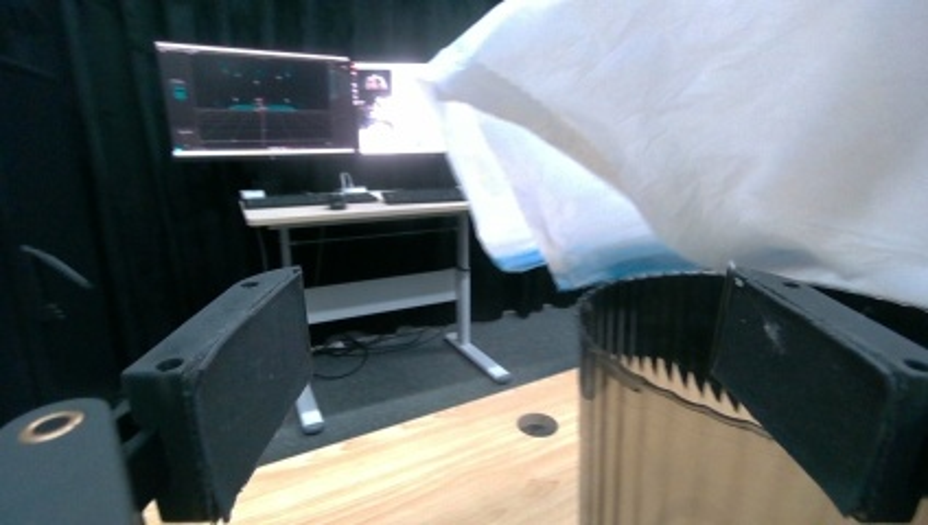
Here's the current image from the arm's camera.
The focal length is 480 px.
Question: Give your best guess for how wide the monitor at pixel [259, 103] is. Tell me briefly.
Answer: Edge to edge, the monitor at pixel [259, 103] spans 0.34 m.

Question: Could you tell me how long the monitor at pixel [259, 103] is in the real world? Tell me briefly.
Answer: The span of the monitor at pixel [259, 103] along its longest direction is 0.59 m.

